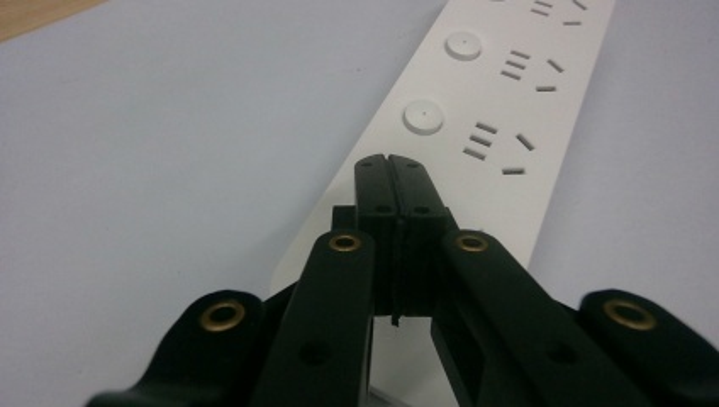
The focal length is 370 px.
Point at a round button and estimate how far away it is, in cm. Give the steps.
Pixel: (423, 116)
Opposite edges: (402, 117), (443, 117)
Size in the image = 443 - 402 = 41 px
Actual size ~ 1.5 cm
Depth = focal length * actual size / size in the image = 370 * 1.5 / 41 = 13.5 cm
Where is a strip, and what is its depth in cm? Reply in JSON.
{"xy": [501, 111], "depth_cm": 13.8}
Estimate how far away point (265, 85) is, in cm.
18.7
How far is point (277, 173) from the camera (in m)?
0.163
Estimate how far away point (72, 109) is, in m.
0.182
